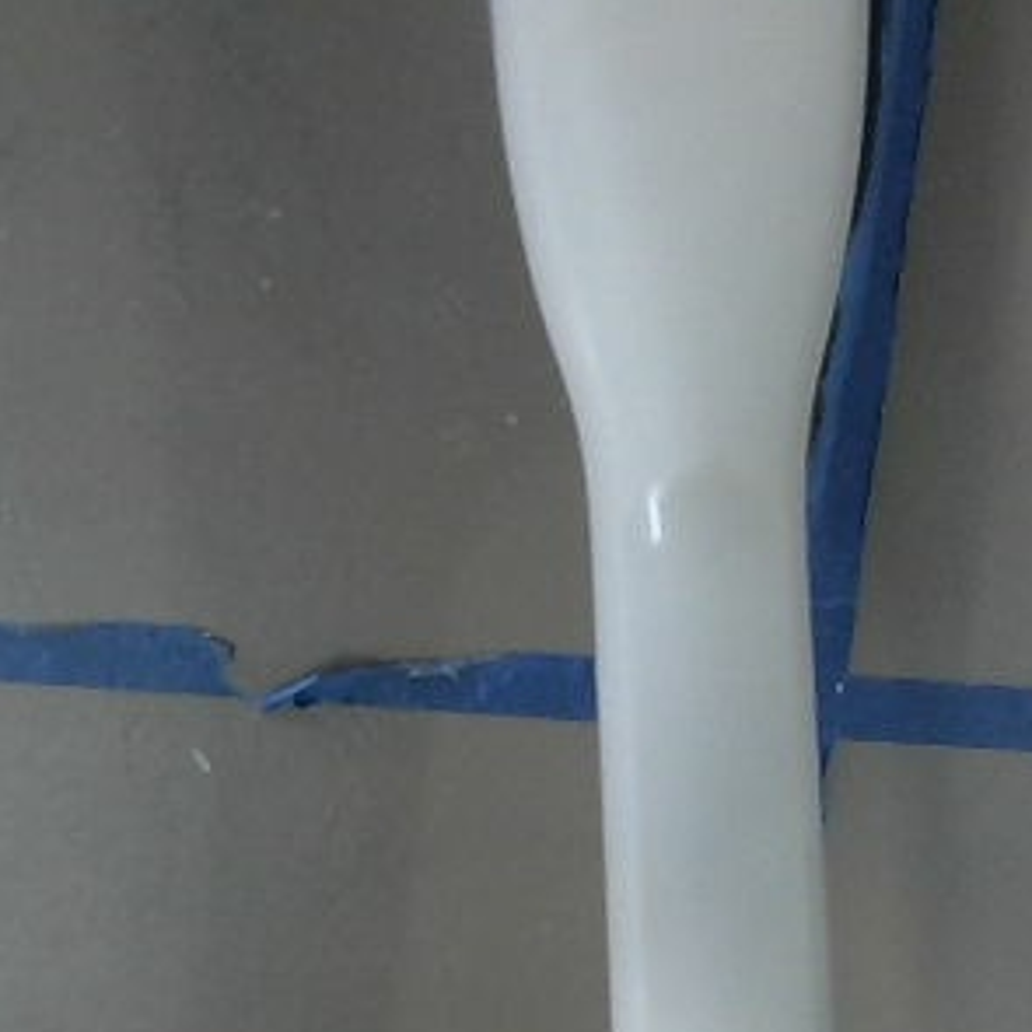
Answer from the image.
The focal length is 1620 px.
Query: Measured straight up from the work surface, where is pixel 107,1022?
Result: 0.0 centimeters.
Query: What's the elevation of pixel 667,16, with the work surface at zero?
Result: 5.6 centimeters.
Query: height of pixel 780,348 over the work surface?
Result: 5.8 centimeters.
